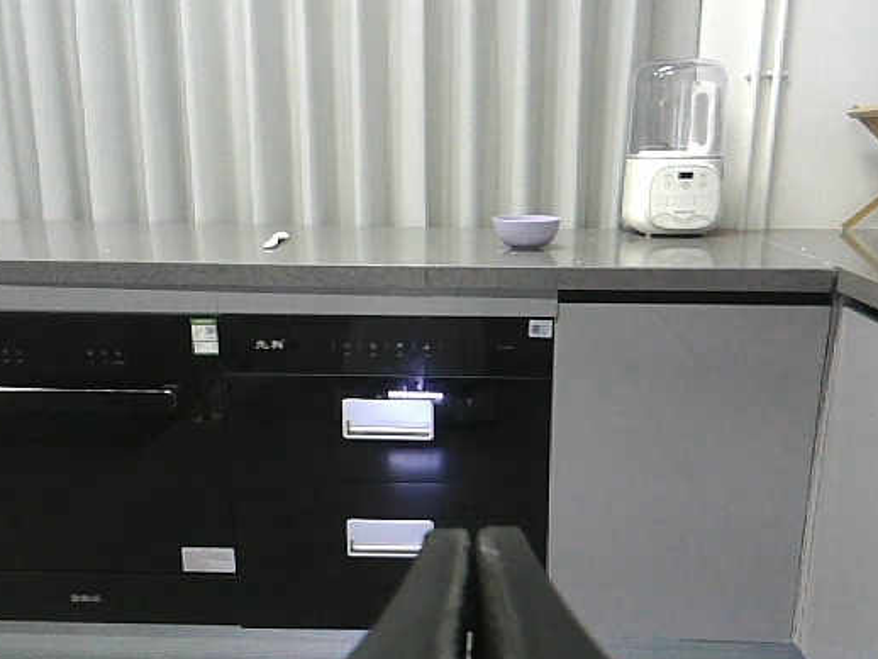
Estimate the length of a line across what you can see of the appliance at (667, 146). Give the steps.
True size ≈ 21.8 cm
Endpoints: (627, 146), (720, 148)
Size in pixels = √((720 − 627)² + (148 − 146)²) = 93 px
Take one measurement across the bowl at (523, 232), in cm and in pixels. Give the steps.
True size ≈ 11.6 cm
Endpoints: (495, 232), (556, 232)
Size in pixels = 556 − 495 = 61 px
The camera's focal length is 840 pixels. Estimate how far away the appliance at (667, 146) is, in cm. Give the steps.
Depth = focal length × true size / size in pixels = 840 × 21.8 / 93 = 196.9 cm
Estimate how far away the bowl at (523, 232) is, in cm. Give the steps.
Depth = focal length × true size / size in pixels = 840 × 11.6 / 61 = 159.7 cm
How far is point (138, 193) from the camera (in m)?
2.103
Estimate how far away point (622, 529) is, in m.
1.574
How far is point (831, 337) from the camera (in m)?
1.435
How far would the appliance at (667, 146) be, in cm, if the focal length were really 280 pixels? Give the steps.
Depth = focal length × true size / size in pixels = 280 × 21.8 / 93 = 65.6 cm
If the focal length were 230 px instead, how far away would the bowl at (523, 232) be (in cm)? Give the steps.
Depth = focal length × true size / size in pixels = 230 × 11.6 / 61 = 43.7 cm
